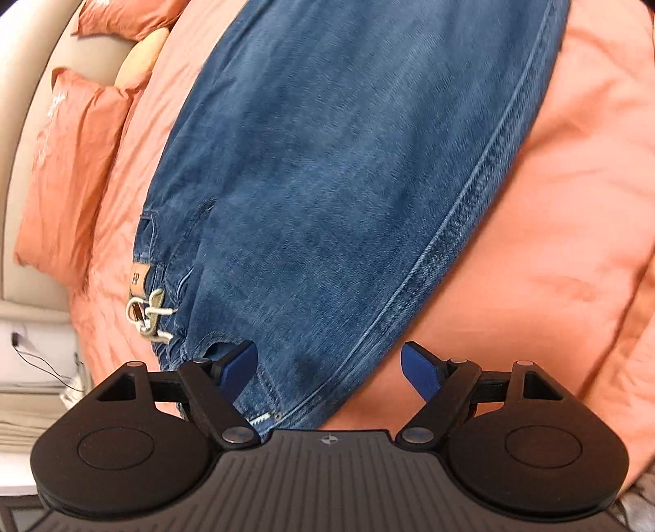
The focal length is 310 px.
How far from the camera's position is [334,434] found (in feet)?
0.207

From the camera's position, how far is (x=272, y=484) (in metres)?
0.047

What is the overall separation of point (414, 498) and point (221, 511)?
0.113 feet

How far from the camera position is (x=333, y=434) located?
2.48 inches

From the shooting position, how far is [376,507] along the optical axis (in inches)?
1.65

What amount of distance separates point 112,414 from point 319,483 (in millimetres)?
56

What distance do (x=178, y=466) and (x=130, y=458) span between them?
0.012 m

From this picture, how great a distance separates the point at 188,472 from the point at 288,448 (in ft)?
0.073

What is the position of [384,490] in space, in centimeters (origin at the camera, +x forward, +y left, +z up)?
(4.6, -0.8, -4.0)

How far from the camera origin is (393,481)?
0.048 m

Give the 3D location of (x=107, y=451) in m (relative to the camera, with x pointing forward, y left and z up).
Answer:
(0.043, 0.051, -0.039)

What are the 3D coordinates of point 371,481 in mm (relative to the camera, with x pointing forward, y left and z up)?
(48, -6, -40)

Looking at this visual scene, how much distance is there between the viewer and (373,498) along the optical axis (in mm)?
44

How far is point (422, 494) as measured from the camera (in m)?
0.044

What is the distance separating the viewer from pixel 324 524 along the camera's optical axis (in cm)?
3.8

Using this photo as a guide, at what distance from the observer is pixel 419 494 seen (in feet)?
0.144
